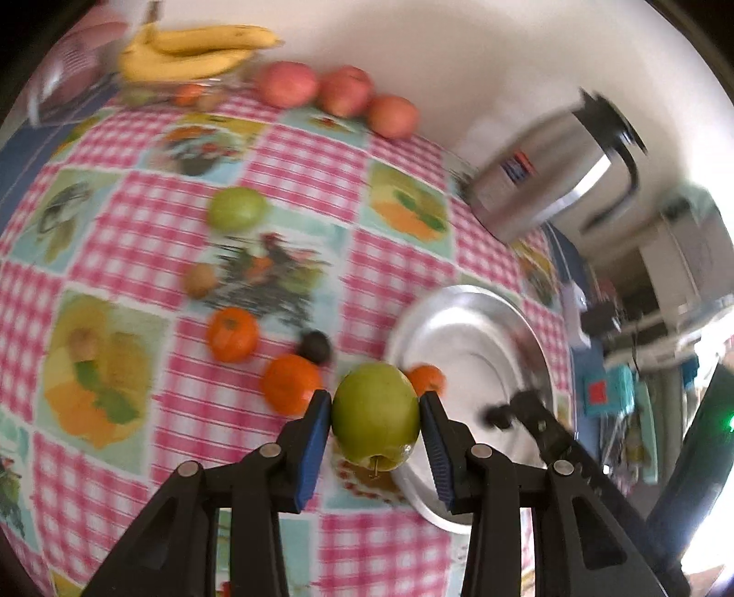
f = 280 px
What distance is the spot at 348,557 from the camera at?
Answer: About 6.4 inches.
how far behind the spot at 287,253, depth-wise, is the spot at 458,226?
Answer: About 4.4 inches.
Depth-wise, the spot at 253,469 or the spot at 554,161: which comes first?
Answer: The spot at 253,469.
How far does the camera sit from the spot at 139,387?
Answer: About 5.6 inches.
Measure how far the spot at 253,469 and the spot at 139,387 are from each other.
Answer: About 5.9 inches.
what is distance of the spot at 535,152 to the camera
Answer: About 10.3 inches.
